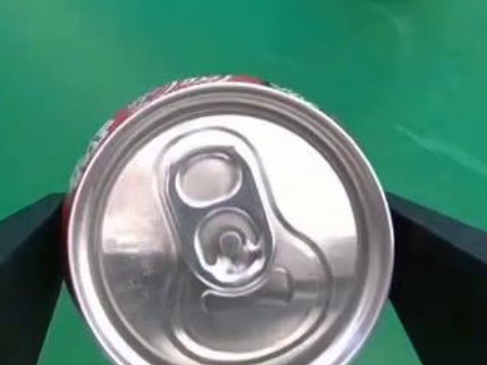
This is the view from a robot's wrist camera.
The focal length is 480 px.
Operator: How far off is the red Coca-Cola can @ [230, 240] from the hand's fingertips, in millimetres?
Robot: 21 millimeters.
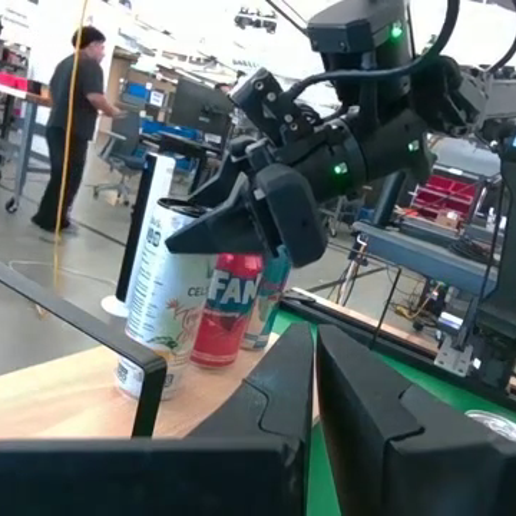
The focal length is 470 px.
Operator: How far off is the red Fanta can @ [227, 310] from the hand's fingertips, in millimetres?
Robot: 314 millimeters.
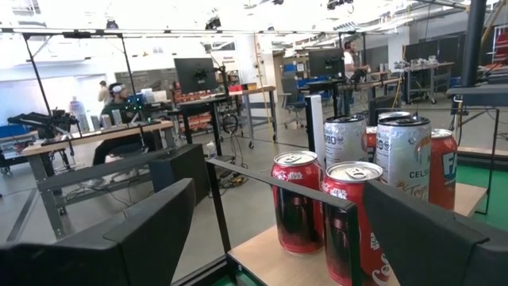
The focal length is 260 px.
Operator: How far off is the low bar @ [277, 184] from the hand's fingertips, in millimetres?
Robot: 116 millimeters.
